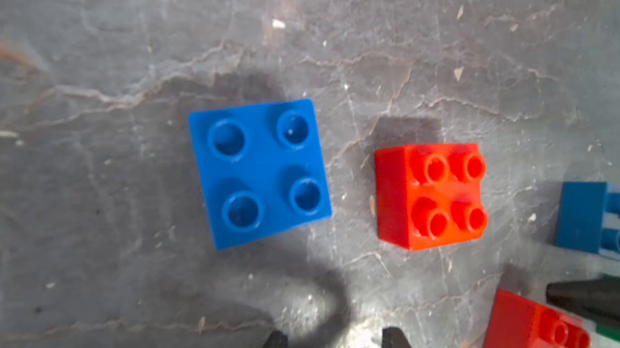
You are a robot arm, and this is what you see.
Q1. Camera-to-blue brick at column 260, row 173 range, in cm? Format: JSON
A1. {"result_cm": 7.5}

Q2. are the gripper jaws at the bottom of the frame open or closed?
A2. The jaws are open, with a gap between the two tips.

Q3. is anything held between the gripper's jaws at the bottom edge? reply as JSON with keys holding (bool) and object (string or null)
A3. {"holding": false, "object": null}

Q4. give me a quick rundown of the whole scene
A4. Red and blue toy building bricks with hollow round studs are spread over a grey, cracked-looking surface. A blue one and a red one are fully in view, while others are cut off at the right side near a dark object. Two dark gripper tips poke in at the bottom edge, and there's a shadow and a bright glare spot near them.

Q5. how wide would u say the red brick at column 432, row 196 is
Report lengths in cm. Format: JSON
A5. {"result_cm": 3.6}

